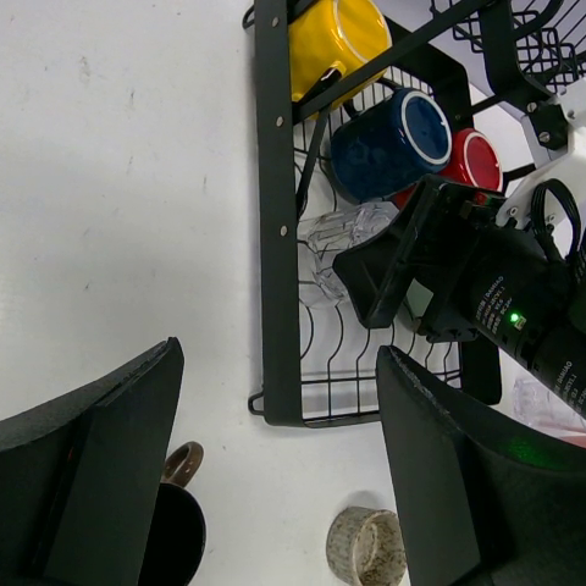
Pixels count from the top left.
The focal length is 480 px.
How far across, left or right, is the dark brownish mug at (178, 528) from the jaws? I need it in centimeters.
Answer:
6.4 centimetres to the left
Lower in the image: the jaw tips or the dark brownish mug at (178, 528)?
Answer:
the dark brownish mug at (178, 528)
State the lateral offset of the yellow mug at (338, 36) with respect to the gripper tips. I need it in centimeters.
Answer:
3.5 centimetres to the right
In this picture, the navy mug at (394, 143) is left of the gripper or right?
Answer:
right
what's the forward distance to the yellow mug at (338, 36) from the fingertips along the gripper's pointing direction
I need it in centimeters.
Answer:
31.8 centimetres
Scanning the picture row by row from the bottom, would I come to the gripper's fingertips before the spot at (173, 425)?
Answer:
no
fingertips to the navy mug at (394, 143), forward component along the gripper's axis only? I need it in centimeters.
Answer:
29.0 centimetres
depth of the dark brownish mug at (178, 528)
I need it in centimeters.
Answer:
28.1 centimetres
